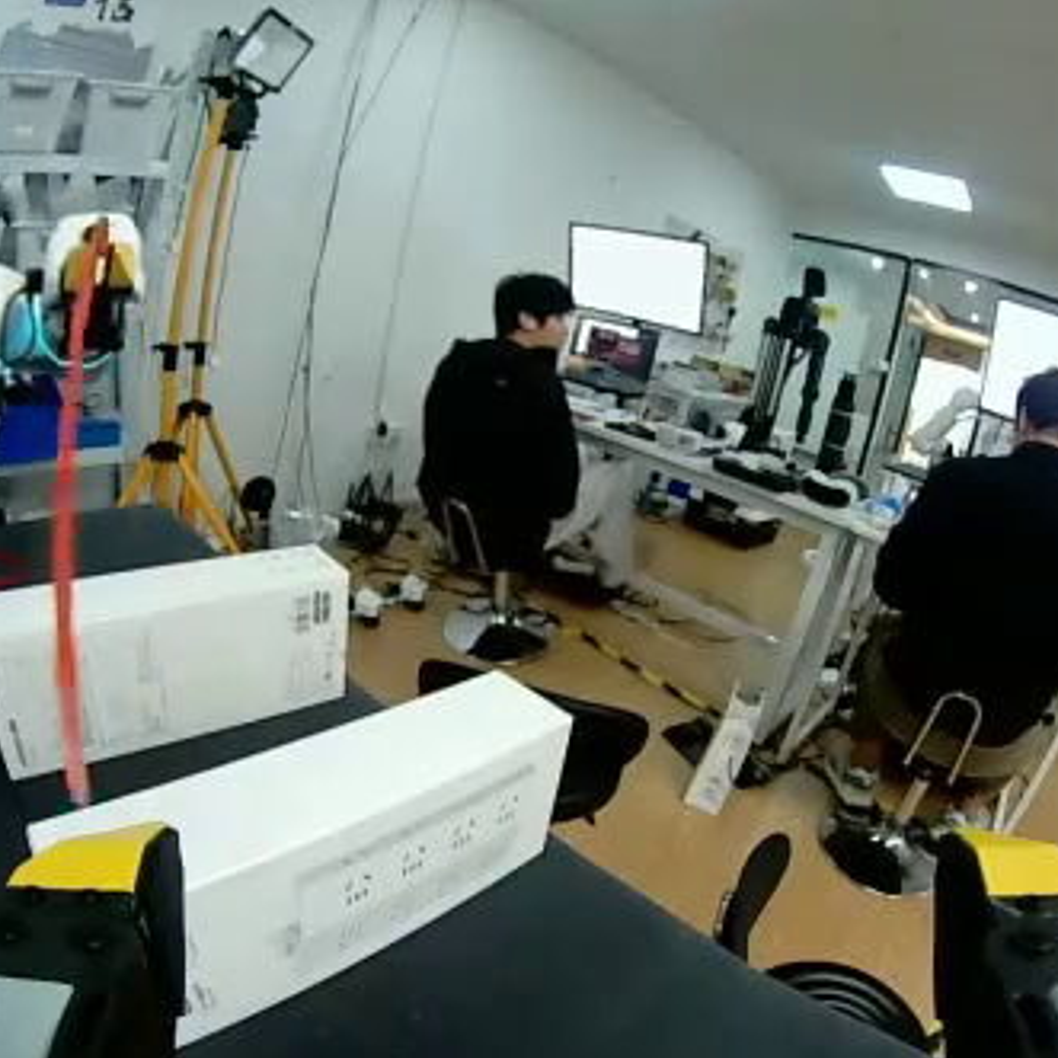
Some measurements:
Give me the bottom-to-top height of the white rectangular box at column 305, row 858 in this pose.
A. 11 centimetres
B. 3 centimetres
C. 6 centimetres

A. 11 centimetres

